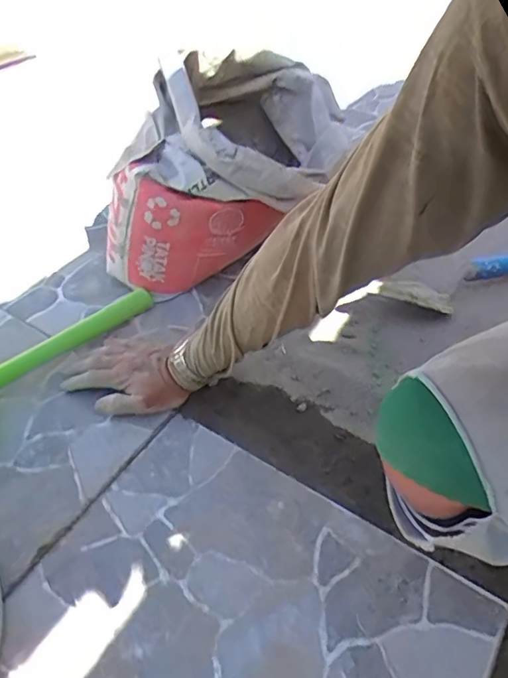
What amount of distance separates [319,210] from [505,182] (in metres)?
0.140

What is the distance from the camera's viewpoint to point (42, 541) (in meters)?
0.547

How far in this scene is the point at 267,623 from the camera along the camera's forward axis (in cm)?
48.7

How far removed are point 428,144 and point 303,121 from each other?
53.5 cm

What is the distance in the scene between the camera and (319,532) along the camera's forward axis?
548 millimetres

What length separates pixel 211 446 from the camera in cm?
61.7

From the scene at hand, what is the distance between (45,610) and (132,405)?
23.2 cm

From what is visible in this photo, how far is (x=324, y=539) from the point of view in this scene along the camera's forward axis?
0.543 m

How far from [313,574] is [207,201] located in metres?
0.457

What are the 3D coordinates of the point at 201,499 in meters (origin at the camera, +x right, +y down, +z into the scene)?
(-0.058, 0.175, 0.576)

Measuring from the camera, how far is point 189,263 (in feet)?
2.455

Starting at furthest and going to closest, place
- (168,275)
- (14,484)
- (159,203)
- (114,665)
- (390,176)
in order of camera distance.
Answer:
(168,275)
(159,203)
(14,484)
(114,665)
(390,176)

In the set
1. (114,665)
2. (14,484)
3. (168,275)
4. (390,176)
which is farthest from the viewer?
(168,275)

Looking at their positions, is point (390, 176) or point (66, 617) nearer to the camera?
point (390, 176)

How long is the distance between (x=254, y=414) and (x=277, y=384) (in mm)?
54

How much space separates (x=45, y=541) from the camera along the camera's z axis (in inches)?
21.55

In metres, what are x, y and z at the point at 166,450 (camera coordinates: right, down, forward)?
(-0.103, 0.130, 0.616)

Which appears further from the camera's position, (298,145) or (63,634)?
(298,145)

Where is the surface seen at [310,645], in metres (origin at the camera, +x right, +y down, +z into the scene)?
(0.051, 0.277, 0.476)

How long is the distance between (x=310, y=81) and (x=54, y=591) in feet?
2.429

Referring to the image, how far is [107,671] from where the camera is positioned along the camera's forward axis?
0.464 meters

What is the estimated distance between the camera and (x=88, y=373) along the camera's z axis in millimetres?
666

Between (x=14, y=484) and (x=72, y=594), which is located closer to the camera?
(x=72, y=594)
